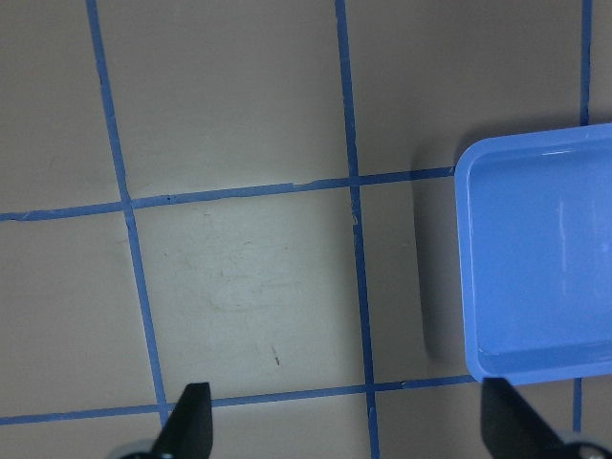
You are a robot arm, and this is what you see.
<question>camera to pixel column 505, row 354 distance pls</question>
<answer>19.7 in.</answer>
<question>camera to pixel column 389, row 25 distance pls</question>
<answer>17.2 in.</answer>
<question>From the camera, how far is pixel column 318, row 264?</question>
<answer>19.0 in.</answer>
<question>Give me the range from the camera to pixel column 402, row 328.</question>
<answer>19.6 in.</answer>
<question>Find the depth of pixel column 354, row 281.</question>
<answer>19.2 in.</answer>
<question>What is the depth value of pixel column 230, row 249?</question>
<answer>18.9 in.</answer>
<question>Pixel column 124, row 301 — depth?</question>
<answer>19.3 in.</answer>
